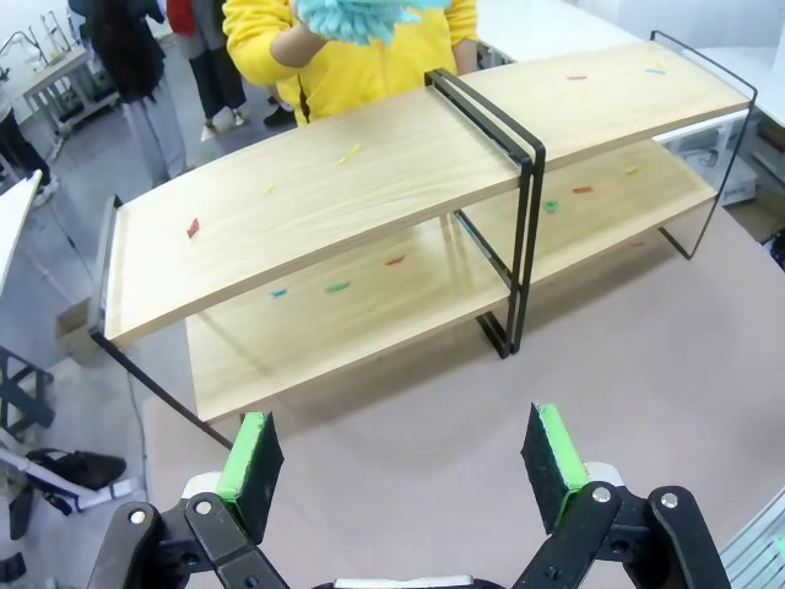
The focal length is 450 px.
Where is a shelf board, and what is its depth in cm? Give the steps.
Location: (260, 344)
Edge pixels: (192, 373), (482, 255)
Apparent size = √((482 − 192)² + (373 − 255)²) = 313 px
Real size ≈ 39.2 cm
Distance from the camera = focal length × real size / apparent size = 450 × 39.2 / 313 = 56.4 cm
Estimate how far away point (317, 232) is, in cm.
35.8
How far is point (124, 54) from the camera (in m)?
1.777
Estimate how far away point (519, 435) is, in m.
0.570
